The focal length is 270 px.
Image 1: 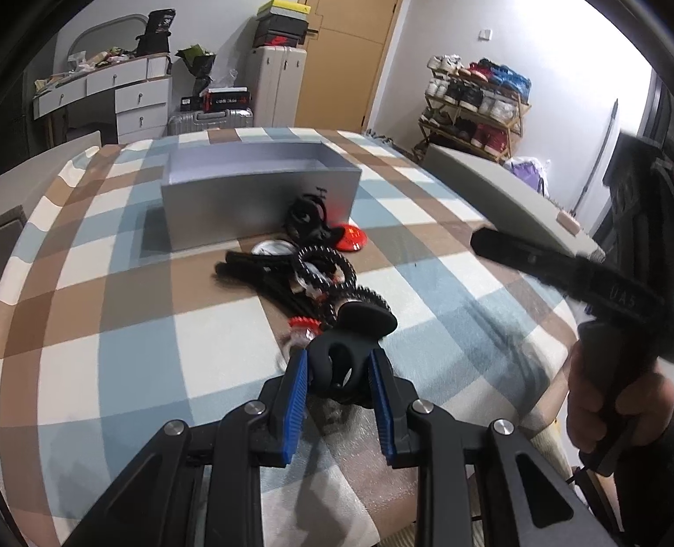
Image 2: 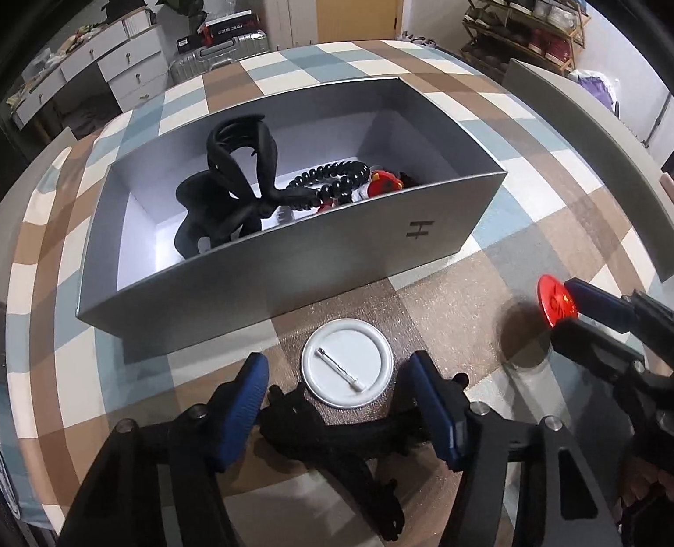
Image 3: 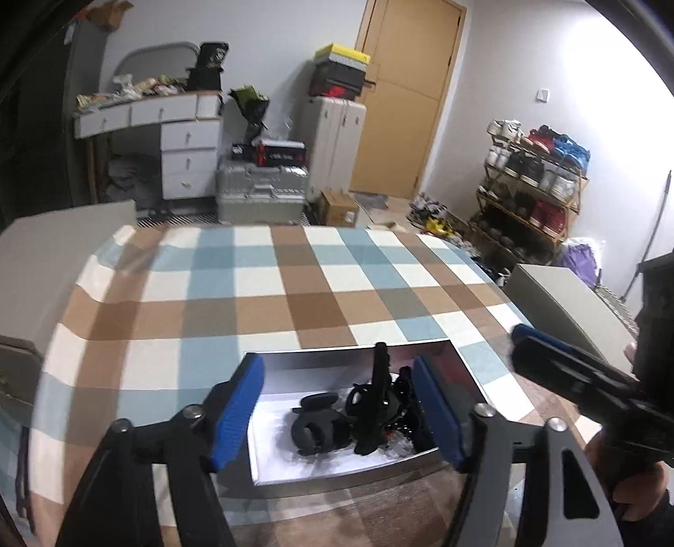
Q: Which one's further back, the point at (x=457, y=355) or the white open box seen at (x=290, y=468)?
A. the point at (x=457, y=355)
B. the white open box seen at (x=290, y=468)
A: A
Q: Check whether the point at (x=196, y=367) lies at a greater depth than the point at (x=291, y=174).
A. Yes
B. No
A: B
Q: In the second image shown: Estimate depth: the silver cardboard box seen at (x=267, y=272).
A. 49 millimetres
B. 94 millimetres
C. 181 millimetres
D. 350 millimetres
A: B
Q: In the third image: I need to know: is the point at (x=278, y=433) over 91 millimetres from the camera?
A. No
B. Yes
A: B
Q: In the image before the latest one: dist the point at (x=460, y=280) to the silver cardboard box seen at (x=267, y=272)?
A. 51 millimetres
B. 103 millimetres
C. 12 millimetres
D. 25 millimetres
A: B
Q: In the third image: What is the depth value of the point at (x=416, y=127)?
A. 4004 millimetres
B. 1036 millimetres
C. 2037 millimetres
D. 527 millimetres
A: C
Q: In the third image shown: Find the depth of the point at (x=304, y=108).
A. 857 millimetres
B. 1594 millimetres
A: B
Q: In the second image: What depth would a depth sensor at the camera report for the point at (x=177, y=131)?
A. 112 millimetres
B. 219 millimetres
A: A
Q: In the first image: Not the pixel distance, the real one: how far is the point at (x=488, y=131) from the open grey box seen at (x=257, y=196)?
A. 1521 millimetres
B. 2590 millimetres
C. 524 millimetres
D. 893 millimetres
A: A
